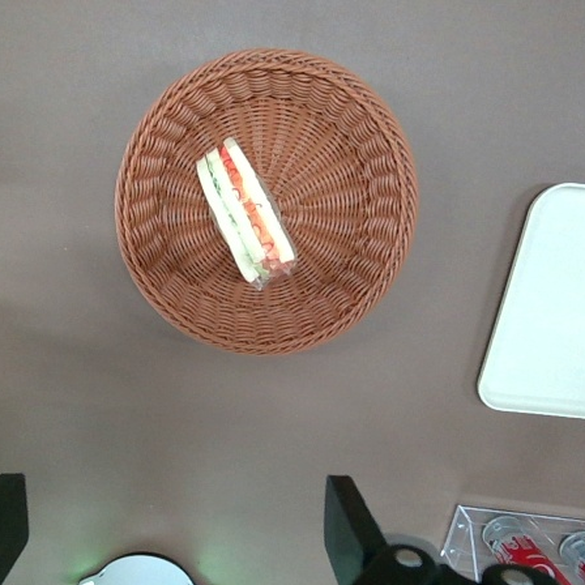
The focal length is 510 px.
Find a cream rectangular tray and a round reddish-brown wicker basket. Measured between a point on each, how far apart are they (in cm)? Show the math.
Cream rectangular tray: at (567, 300), depth ≈ 56.7 cm
Round reddish-brown wicker basket: at (345, 274), depth ≈ 54.6 cm
Gap across the image ≈ 25.8 cm
Depth gap = 56.7 − 54.6 = 2.1 cm
Straight-line distance = √(gap across the image² + depth gap²) = √(25.8² + 2.1²) = 25.9 cm
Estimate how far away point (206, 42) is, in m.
0.49
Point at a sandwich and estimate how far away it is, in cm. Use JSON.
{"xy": [244, 213], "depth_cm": 45.8}
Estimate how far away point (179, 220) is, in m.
0.54
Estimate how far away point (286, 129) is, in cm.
50.4
